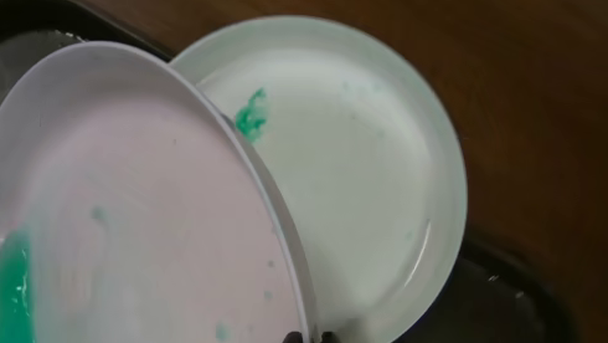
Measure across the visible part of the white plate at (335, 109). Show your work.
True size ≈ 17.4 cm
Edges: (268, 17), (430, 302)
Size in pixels = √((430 - 268)² + (302 - 17)²) = 328 px
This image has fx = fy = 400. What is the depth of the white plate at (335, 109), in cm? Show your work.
Depth = focal length × true size / size in pixels = 400 × 17.4 / 328 = 21.2 cm
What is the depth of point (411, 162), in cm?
23.0
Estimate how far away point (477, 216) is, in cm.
27.6
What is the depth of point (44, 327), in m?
0.136
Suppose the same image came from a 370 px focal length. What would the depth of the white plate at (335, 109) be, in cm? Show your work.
Depth = focal length × true size / size in pixels = 370 × 17.4 / 328 = 19.6 cm
